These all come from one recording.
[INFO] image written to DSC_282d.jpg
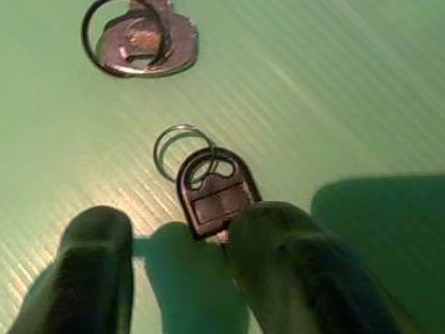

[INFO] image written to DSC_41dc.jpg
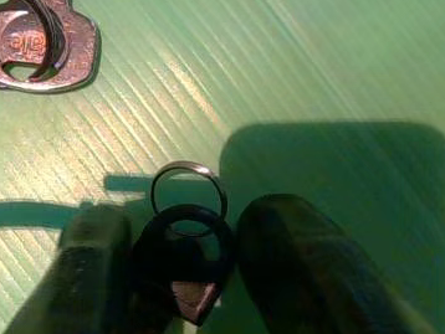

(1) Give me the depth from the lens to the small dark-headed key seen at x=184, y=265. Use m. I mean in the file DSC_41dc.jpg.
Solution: about 0.108 meters
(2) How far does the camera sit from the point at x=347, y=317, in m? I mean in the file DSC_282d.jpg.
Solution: about 0.064 meters
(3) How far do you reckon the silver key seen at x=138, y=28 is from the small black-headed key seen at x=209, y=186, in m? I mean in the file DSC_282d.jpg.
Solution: about 0.052 meters
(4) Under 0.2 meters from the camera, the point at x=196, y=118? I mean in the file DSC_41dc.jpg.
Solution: yep
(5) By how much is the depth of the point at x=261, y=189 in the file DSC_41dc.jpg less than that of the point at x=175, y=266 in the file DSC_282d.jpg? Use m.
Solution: 0.023 meters
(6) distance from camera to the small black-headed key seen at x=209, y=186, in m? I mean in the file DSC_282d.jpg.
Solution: about 0.138 meters
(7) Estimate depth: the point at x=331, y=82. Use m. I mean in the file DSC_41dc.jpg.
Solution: about 0.117 meters
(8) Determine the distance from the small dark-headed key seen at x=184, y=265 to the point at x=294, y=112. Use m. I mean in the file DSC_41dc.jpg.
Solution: about 0.042 meters
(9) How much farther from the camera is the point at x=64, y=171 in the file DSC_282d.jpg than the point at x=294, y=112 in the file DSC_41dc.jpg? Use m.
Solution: 0.027 meters
